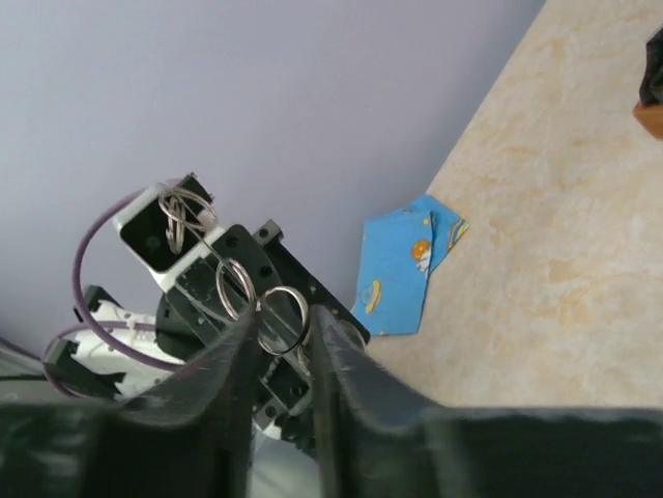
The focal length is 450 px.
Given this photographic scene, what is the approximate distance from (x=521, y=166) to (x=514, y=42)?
1.070 feet

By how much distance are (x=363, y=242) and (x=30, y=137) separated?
53.9 cm

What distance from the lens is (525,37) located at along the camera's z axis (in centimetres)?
75.7

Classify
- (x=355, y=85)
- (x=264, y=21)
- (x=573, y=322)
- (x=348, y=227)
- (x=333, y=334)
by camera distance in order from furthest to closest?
1. (x=348, y=227)
2. (x=355, y=85)
3. (x=264, y=21)
4. (x=573, y=322)
5. (x=333, y=334)

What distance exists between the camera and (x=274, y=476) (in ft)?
2.42

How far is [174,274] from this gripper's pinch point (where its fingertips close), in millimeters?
146

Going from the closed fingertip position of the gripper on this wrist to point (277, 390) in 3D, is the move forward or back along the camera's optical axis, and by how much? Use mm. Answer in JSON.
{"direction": "forward", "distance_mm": 88}

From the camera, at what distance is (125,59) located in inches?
24.79

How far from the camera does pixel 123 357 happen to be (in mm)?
420

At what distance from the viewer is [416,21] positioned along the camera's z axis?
746 mm

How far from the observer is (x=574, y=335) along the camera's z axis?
17.29 inches

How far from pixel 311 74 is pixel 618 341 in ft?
1.82

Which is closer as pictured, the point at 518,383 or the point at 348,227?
the point at 518,383

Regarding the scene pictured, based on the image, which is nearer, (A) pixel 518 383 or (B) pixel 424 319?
(A) pixel 518 383

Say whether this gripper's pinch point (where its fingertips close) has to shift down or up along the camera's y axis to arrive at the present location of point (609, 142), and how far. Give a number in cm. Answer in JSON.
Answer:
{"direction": "up", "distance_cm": 13.9}

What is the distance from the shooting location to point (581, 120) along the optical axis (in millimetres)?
565

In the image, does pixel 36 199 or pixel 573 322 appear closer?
pixel 573 322

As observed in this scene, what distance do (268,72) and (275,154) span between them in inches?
4.98

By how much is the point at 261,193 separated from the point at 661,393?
0.57m

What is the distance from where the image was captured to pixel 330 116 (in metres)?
0.74

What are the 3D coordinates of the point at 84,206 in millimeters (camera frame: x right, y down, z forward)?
(-382, -65, 664)

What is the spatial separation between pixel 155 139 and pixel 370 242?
383mm

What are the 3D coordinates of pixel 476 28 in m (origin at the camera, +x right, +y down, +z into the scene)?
(0.245, -0.375, 0.780)

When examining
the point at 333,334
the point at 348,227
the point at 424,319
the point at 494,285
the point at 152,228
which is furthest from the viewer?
the point at 348,227

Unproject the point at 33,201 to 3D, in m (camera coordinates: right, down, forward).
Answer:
(-0.449, -0.071, 0.640)

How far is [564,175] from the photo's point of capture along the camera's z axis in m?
0.55

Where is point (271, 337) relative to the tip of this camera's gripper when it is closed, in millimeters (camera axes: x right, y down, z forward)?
(-12, 19, 54)
